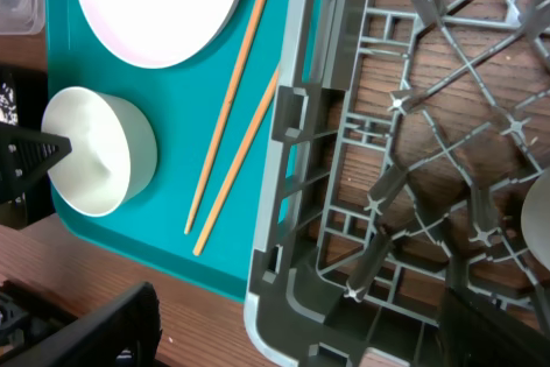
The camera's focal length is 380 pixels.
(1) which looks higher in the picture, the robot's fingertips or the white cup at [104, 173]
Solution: the white cup at [104, 173]
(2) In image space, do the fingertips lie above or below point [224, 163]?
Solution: below
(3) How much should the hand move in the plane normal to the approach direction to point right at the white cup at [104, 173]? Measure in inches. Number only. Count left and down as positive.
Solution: 8.0, 3.9
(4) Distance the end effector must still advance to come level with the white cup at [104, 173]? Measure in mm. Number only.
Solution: 279
